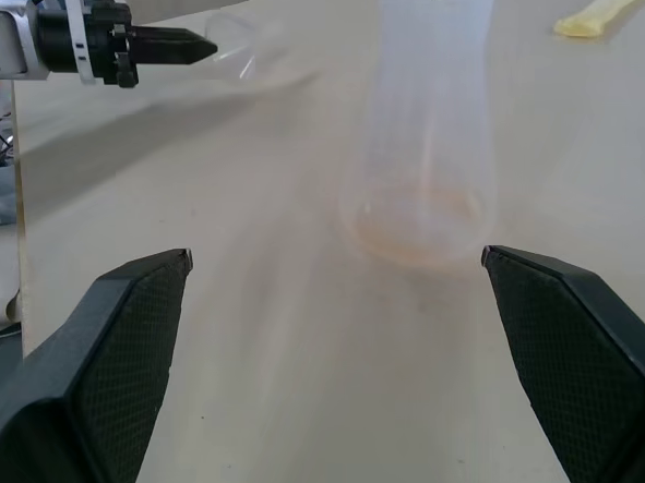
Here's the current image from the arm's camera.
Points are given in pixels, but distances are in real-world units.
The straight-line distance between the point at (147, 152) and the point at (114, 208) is 0.07 meters.
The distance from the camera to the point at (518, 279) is 0.09 meters.
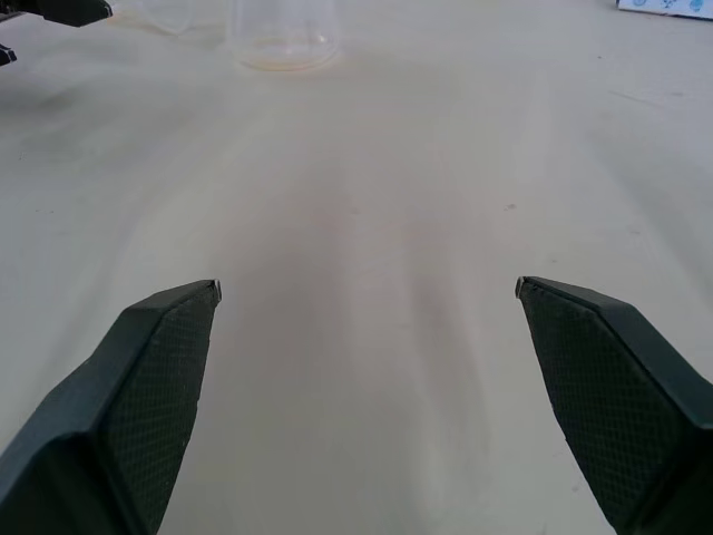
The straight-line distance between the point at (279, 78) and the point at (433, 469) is 0.29 meters.
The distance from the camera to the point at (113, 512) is 0.06 meters.
